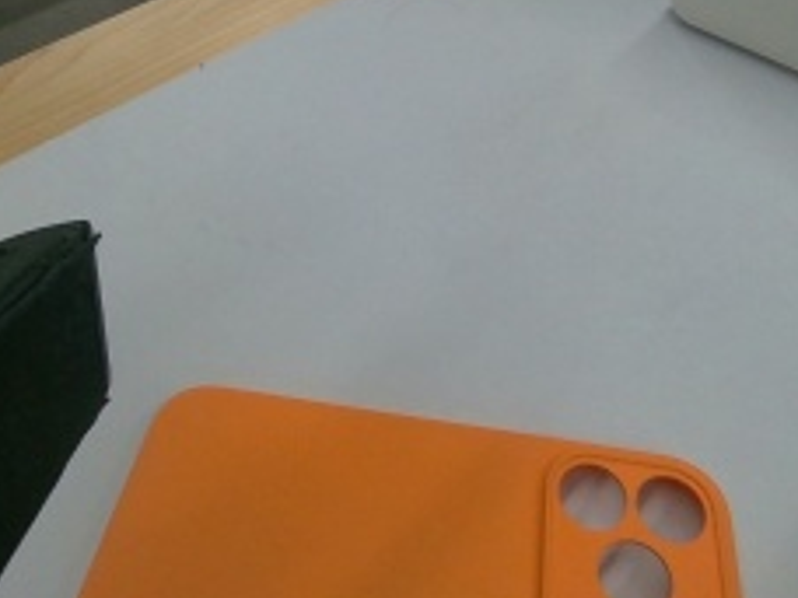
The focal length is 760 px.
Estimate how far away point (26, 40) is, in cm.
143.0
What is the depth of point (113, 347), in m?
0.24
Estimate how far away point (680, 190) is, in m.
0.28
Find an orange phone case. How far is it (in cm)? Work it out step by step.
Position in the image: (313, 508)
Edges: (117, 505), (722, 505)
Apparent size = 722 - 117 = 605 px
True size ≈ 15.1 cm
Depth = focal length × true size / apparent size = 760 × 15.1 / 605 = 19.0 cm
